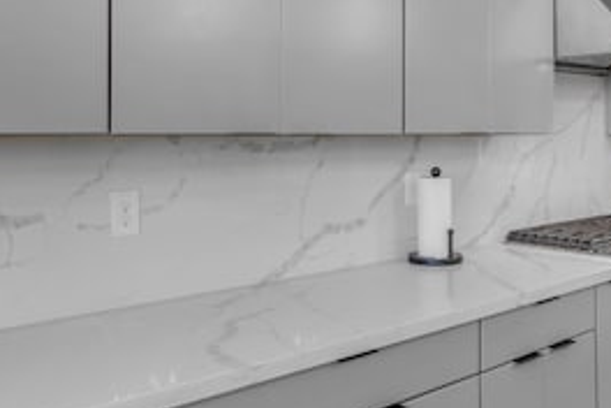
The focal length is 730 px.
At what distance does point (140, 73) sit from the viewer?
160 centimetres

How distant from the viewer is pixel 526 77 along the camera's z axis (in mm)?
2447

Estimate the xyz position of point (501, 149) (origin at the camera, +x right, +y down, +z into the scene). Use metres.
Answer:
(0.78, -0.22, 2.85)

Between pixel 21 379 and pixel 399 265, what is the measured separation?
50.6 inches

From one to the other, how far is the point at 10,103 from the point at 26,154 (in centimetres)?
36

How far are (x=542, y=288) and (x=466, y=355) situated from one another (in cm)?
35

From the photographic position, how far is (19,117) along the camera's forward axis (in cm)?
147

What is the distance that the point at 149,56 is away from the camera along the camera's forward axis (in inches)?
63.1

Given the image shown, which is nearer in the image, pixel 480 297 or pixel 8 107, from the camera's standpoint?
pixel 8 107

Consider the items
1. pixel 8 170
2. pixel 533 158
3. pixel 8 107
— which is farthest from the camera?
pixel 533 158

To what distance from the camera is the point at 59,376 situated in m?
1.46

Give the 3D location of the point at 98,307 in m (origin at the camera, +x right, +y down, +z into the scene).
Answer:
(-0.50, 0.24, 1.91)

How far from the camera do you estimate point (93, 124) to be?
5.11 ft

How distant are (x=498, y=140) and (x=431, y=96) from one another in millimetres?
782

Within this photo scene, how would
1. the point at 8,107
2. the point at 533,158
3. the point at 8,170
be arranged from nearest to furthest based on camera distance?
the point at 8,107, the point at 8,170, the point at 533,158

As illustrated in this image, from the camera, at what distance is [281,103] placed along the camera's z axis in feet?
5.96

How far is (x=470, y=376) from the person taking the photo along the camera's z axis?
1.92 meters

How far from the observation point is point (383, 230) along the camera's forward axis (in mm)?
2490

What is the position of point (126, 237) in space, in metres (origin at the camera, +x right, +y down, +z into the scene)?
(-0.45, 0.08, 1.95)

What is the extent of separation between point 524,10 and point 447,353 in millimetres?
1246

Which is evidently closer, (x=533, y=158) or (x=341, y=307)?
(x=341, y=307)

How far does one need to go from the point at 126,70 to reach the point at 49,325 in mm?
640

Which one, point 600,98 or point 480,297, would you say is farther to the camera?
point 600,98
